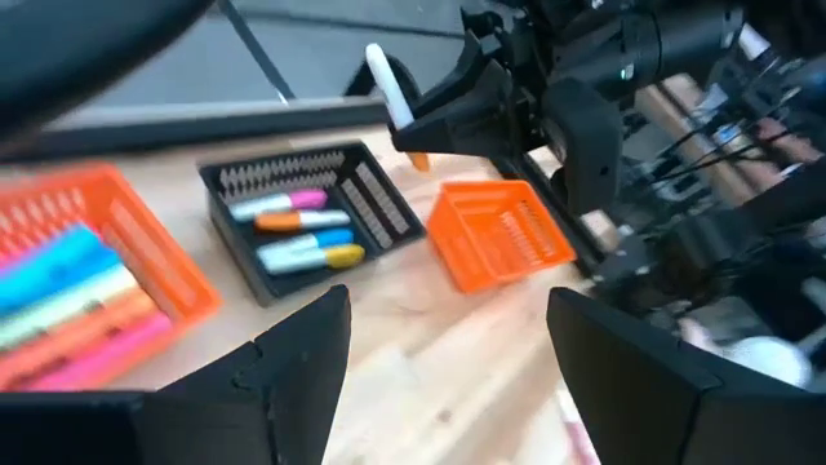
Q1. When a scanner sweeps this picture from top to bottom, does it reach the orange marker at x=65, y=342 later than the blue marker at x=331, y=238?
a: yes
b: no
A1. a

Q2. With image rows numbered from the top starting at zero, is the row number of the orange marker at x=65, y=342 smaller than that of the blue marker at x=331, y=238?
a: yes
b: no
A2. b

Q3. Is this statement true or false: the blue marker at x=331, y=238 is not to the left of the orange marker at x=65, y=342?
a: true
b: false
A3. a

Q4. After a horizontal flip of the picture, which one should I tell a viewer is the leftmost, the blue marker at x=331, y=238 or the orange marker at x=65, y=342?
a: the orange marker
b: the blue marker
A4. b

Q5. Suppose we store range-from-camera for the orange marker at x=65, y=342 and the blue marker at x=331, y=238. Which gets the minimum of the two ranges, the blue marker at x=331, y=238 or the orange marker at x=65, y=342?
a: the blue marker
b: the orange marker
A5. b

